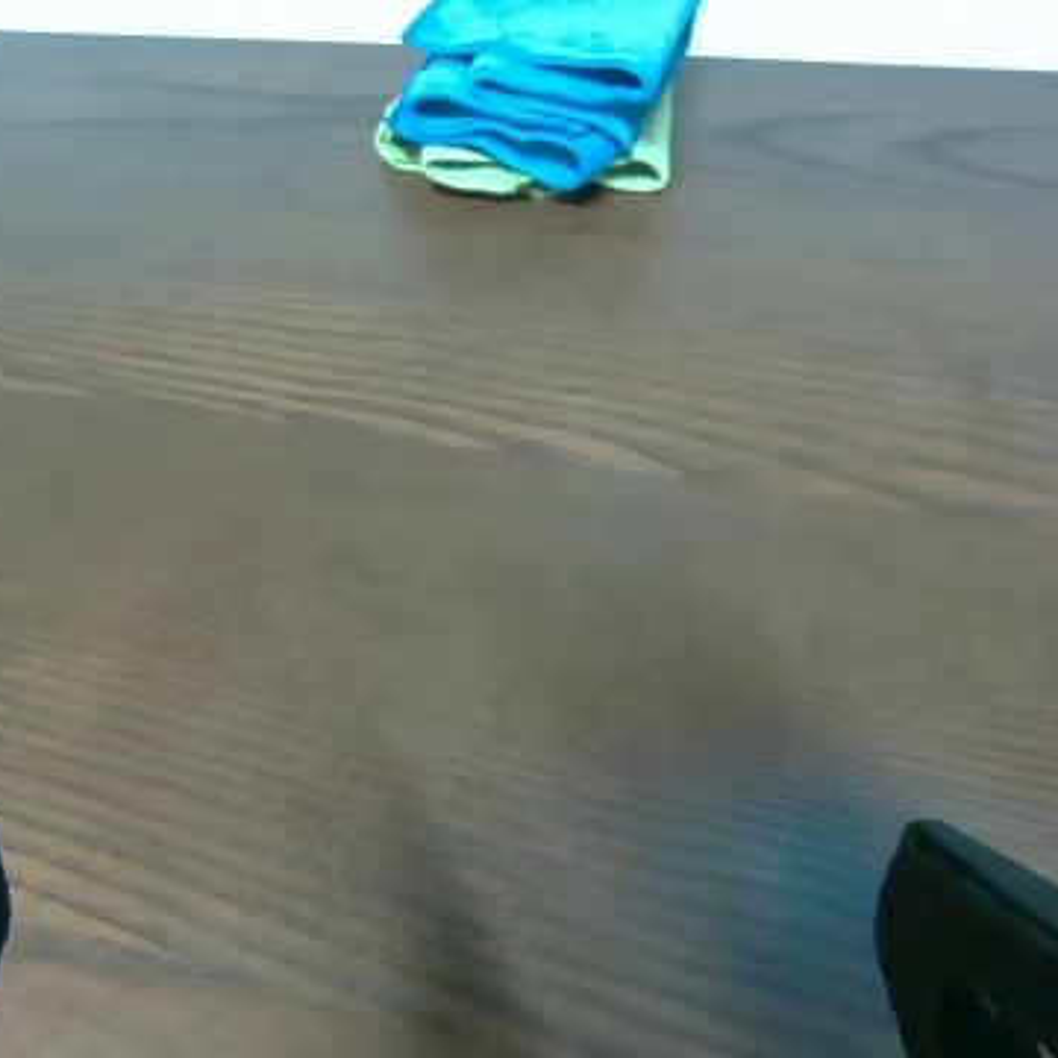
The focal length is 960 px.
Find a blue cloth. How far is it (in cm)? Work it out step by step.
Position in the image: (533, 89)
Edges: (404, 95), (659, 95)
Size in the image = 659 - 404 = 255 px
Real size: about 11.4 cm
Distance = focal length * real size / size in the image = 960 * 11.4 / 255 = 42.9 cm
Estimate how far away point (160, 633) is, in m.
0.282
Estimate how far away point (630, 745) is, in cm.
24.7
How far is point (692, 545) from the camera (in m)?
0.291
